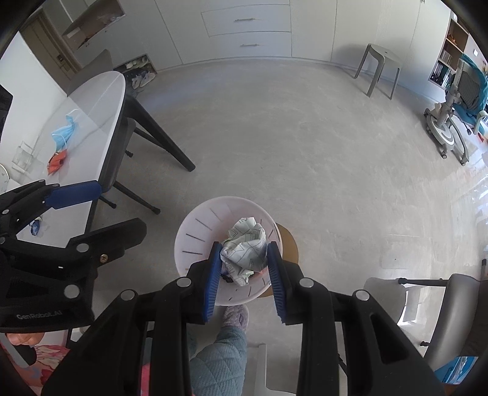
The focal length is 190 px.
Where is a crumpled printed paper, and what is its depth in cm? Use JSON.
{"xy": [240, 243], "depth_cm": 11.0}
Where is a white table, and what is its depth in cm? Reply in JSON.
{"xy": [101, 100], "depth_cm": 36.9}
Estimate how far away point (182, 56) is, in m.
1.53
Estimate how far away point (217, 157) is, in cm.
112.9
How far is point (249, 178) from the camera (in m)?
1.04
